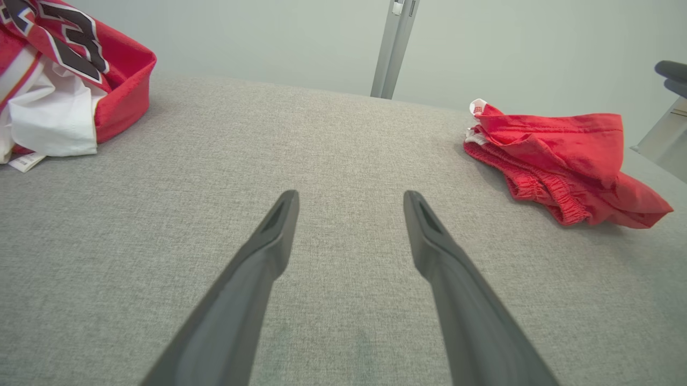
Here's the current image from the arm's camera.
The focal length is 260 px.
Find the distance between pixel (165, 363) and the camera. [cm]

~5.1 cm

What distance separates pixel (454, 212) from the camera? [cm]

~22.7 cm

For this image, determine the depth of pixel (543, 173). [cm]

~24.8 cm

How far away from the viewer does pixel (630, 88) sit? [cm]

~71.2 cm

Work out how far pixel (235, 158) is from the camera's viewpoint. [cm]

~23.4 cm

Report the depth value at pixel (162, 178). [cm]

~20.5 cm

Say the depth of pixel (109, 43). [cm]

~22.4 cm

